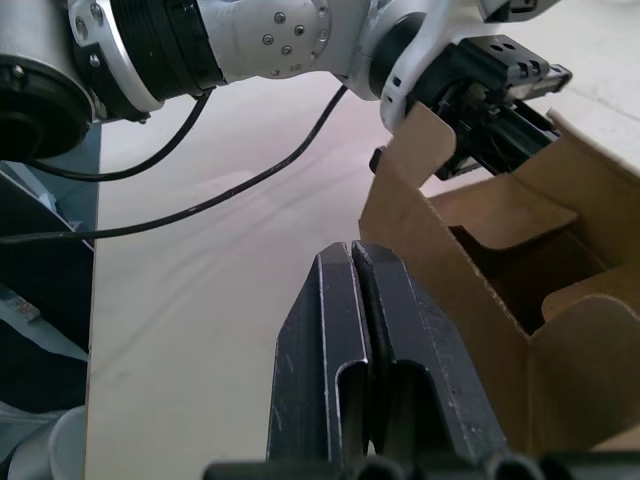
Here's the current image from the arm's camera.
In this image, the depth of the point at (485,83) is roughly fifteen centimetres.
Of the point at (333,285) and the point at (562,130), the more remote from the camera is the point at (562,130).
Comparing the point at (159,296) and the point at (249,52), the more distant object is the point at (159,296).
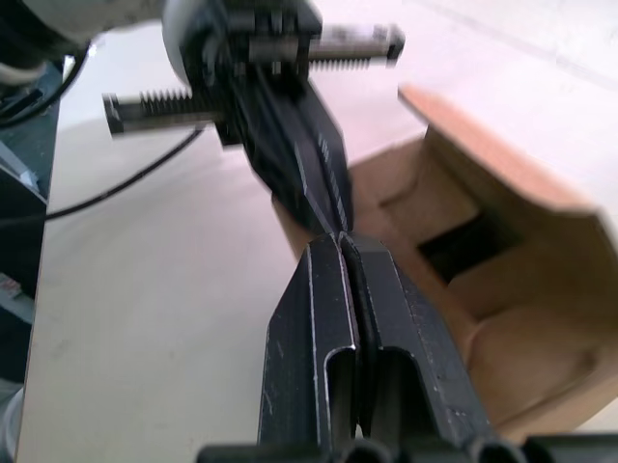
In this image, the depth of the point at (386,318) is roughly six centimetres.
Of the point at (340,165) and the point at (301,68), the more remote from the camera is the point at (301,68).
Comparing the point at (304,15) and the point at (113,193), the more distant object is the point at (113,193).
